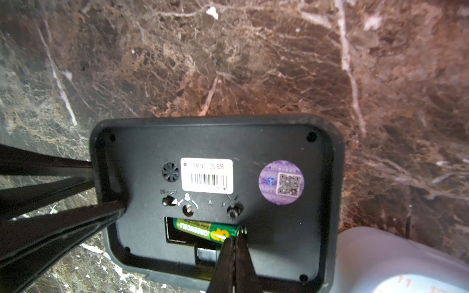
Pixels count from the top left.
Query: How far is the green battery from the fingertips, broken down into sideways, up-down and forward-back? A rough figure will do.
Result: 11 mm left, 2 mm up and 6 mm forward
